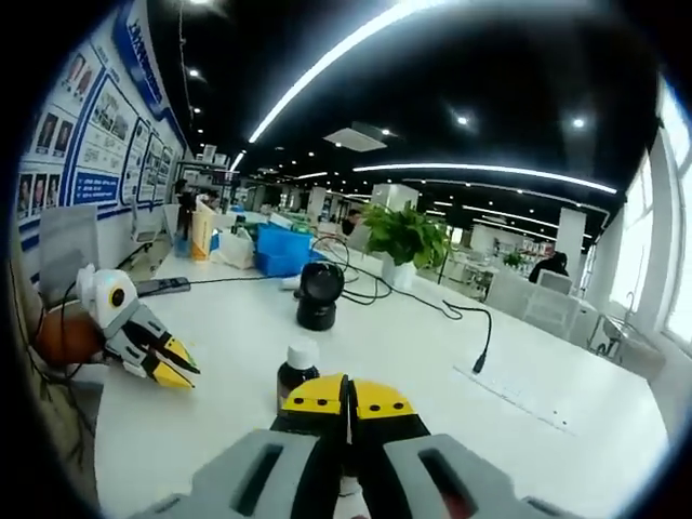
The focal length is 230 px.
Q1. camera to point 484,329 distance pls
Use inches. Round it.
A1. 24 inches

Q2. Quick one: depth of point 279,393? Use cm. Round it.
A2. 21 centimeters

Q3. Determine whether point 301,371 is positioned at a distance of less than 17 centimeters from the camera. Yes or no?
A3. no

